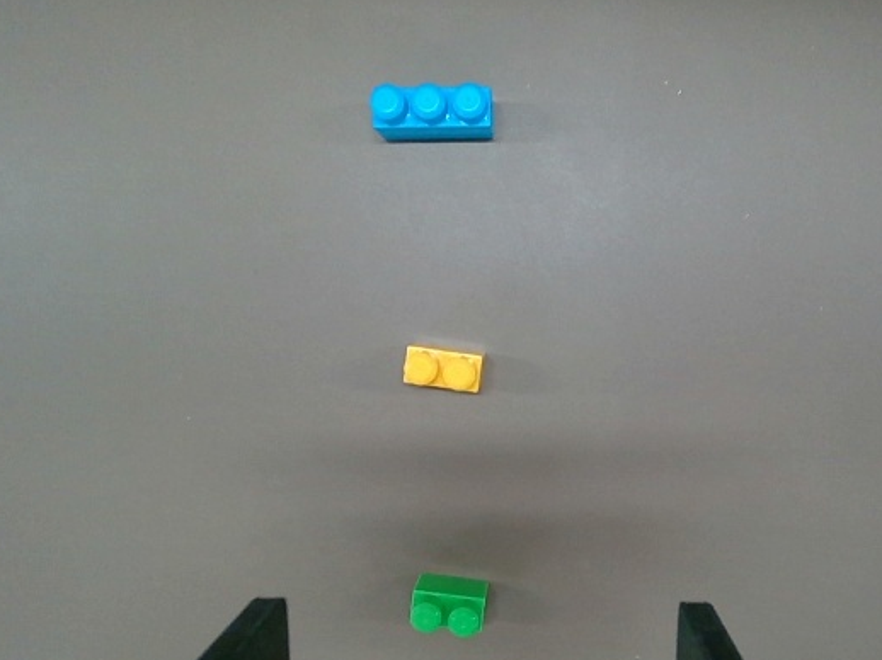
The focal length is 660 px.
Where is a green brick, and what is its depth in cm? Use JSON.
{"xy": [448, 601], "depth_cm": 56.3}
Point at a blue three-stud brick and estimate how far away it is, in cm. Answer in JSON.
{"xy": [429, 111], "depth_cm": 51.8}
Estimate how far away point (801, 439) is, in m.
0.586
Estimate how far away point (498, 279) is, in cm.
57.3
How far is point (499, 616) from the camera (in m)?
0.604
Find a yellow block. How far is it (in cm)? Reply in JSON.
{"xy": [429, 366], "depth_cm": 53.6}
